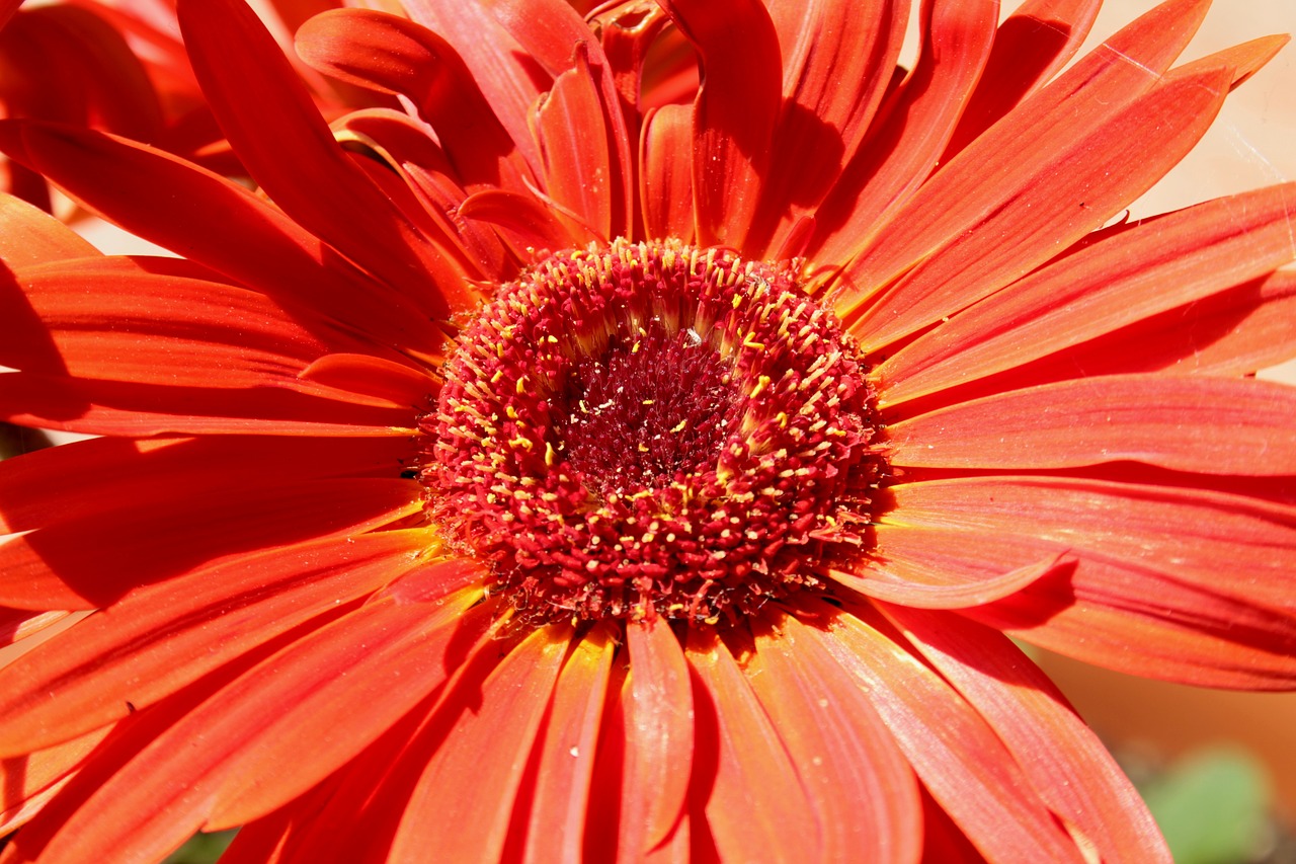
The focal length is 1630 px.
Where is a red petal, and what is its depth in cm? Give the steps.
Location: (1032, 204)
Edges: (853, 324), (1230, 75)
Span in the image = √((1230 − 853)² + (324 − 75)²) = 452 px
Real span ≈ 2.8 cm
Depth = focal length × real span ÷ span in the image = 1630 × 2.8 ÷ 452 = 10.1 cm
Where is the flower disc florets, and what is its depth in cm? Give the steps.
Location: (651, 436)
Edges: (425, 444), (873, 428)
Span in the image = √((873 − 425)² + (444 − 428)²) = 448 px
Real span ≈ 3.0 cm
Depth = focal length × real span ÷ span in the image = 1630 × 3.0 ÷ 448 = 10.9 cm
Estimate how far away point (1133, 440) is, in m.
0.092
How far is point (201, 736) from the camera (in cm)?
8.8
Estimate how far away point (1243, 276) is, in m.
0.090
